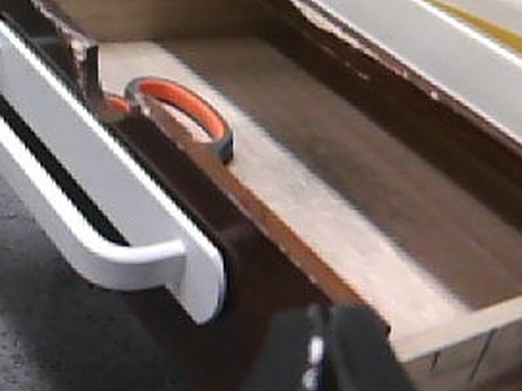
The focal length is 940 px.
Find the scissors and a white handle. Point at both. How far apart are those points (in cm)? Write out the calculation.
Scissors: at (216, 126), depth: about 46.6 cm
White handle: at (170, 255), depth: about 30.6 cm
Gap across the image: about 4.1 cm
Depth gap = 46.6 - 30.6 = 16.0 cm
Straight-line distance = sqrt(gap across the image^2 + depth gap^2) = sqrt(4.1^2 + 16.0^2) = 16.5 cm
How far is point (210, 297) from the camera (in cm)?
30.2
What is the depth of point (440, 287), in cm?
40.6
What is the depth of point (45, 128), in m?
0.372
